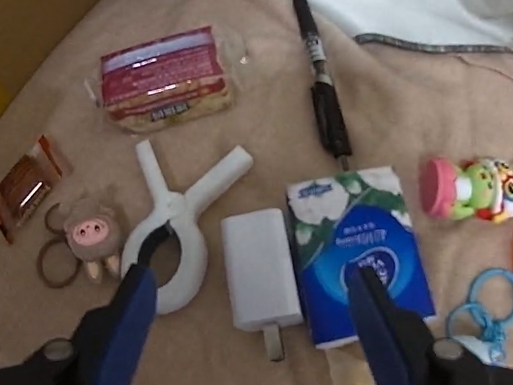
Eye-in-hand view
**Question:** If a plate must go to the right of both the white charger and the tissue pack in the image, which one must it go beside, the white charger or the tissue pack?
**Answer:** the tissue pack

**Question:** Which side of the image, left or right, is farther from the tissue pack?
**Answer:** left

